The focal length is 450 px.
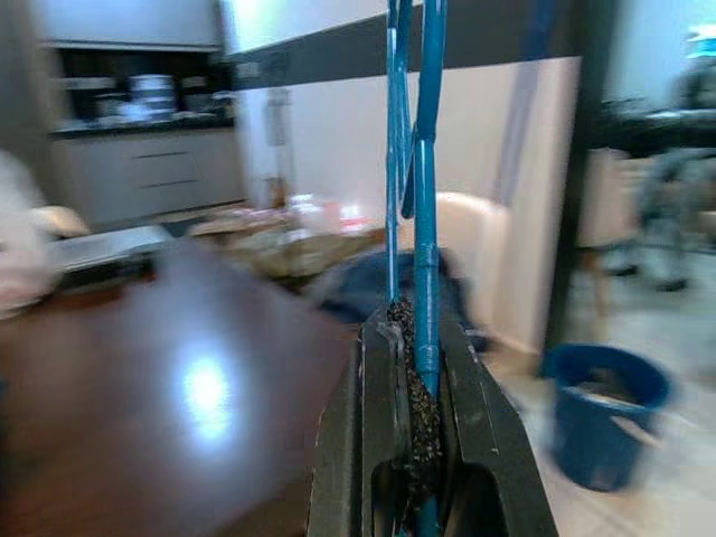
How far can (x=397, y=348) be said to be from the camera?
0.285ft

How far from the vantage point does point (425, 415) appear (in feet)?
0.247

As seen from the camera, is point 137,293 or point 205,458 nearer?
point 205,458

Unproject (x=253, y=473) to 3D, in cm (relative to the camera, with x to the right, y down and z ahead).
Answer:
(-8.7, 16.9, 36.5)

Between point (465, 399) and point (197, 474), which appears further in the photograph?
point (197, 474)

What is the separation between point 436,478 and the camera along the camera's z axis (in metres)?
0.071

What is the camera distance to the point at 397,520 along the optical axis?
7.2cm

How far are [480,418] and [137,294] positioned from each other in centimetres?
79.2

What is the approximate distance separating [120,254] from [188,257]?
0.145 metres

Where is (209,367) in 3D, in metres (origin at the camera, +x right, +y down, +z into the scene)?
(-0.171, 0.116, 0.511)

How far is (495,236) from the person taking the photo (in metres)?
0.889

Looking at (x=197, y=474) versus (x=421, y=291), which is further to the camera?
(x=197, y=474)

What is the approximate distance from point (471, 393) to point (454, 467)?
1.4 cm

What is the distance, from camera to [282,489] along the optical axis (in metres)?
0.350

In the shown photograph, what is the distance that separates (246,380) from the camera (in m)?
0.486

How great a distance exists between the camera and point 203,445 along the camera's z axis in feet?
1.295

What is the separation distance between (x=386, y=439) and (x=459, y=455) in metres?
0.011

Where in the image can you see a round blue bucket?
[604, 418]
